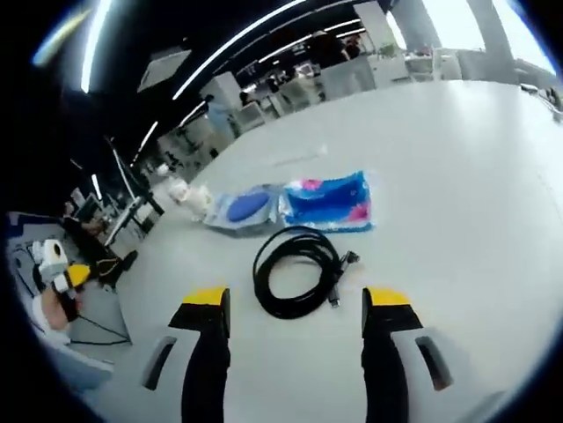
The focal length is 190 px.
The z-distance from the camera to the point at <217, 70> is 405.5 centimeters.
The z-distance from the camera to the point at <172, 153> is 452.8 centimeters.
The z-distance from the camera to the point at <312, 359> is 12.8 centimeters.
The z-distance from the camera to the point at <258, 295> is 20.0 centimeters.
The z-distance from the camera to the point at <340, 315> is 15.2 centimeters.
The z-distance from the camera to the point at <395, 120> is 38.7 centimeters.
